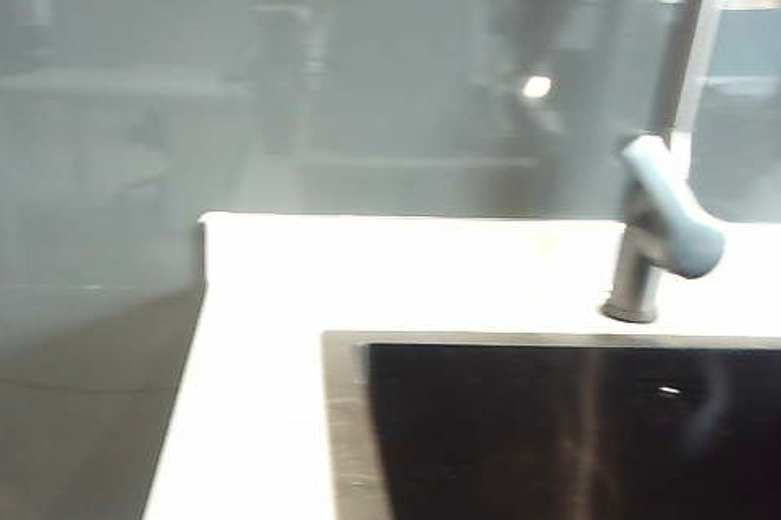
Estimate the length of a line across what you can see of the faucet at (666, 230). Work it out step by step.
Real size ≈ 6.7 cm
Endpoints: (627, 226), (723, 238)
Size in pixels = √((723 - 627)² + (238 - 226)²) = 97 px
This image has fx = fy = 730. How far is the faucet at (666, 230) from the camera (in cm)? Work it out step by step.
Depth = focal length · real size / size in pixels = 730 · 6.7 / 97 = 50.4 cm
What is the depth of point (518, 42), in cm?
57.8
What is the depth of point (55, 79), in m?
0.569
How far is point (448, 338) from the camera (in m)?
0.511
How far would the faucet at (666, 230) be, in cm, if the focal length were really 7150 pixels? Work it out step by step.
Depth = focal length · real size / size in pixels = 7150 · 6.7 / 97 = 493.9 cm
